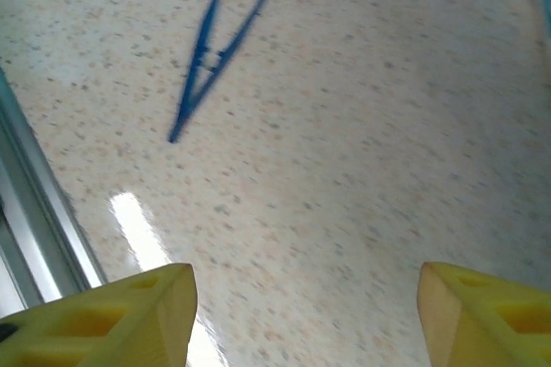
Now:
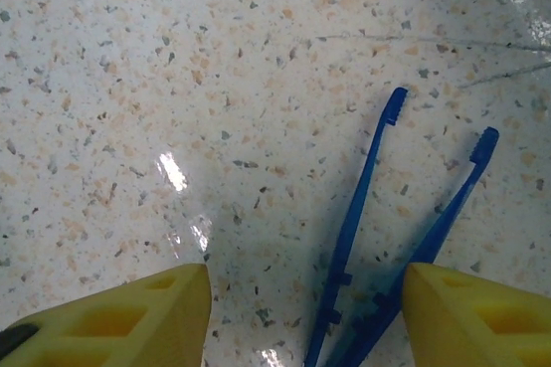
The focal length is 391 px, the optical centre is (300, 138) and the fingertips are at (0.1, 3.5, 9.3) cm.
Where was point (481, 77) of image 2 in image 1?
out of view
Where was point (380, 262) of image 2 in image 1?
[220, 39]
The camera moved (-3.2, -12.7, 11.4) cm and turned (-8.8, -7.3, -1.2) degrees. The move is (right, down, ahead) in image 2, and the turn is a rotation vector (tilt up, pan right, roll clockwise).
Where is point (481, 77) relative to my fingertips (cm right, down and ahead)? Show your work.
In image 1: out of view, so can't triangulate
Estimated depth ≈ 10.3 cm
Right of the camera = (x − centre x) × depth / focal length = (481 − 300) × 10.3 / 391 = 4.8 cm
Down from the camera = (y − centre y) × depth / focal length = (77 − 138) × 10.3 / 391 = -1.6 cm
Offset = (right, down, depth) − fingertips = (4.8, -1.6, 10.3) − (0.1, 3.5, 9.3) = (4.7, -5.1, 1.0) cm
Between the fingers? no
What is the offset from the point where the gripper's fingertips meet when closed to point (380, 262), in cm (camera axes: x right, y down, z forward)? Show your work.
In image 1: (220, 39)
Lens distortion: small
Without the rotation = (220, 39) rotated by (8.8, 7.3, 1.2) degrees = (271, -27)
Disparity in y = -27 − 262 = -289 px
Pixels from centre = -27 − 138 = -165 px
Depth = (focal length × move down − pixels from centre × move ahead) / disparity = (391 × (-12.7) − (-165) × 11.4) / (-289) = (-4965.7 − (-1881)) / (-289) = -3084.7 / (-289) = 10.7 cm
Right of the camera = (x − centre x) × depth / focal length = (380 − 300) × 10.7 / 391 = 2.2 cm
Down from the camera = (y − centre y) × depth / focal length = (262 − 138) × 10.7 / 391 = 3.4 cm
Offset = (right, down, depth) − fingertips = (2.2, 3.4, 10.7) − (0.1, 3.5, 9.3) = (2.1, -0.1, 1.4) cm
Between the fingers? maybe
